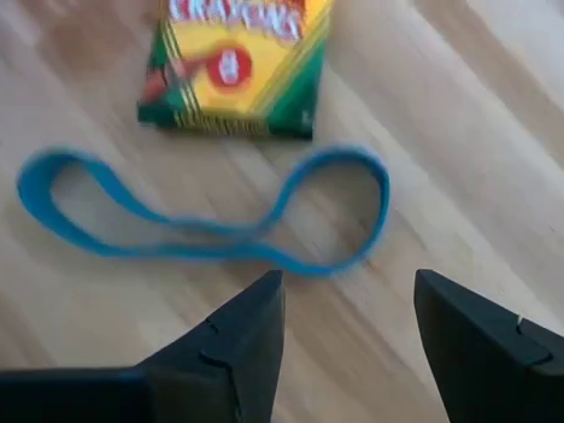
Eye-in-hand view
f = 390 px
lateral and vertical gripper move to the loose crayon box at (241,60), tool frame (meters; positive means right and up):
-0.04, 0.06
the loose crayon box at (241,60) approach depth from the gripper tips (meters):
0.06
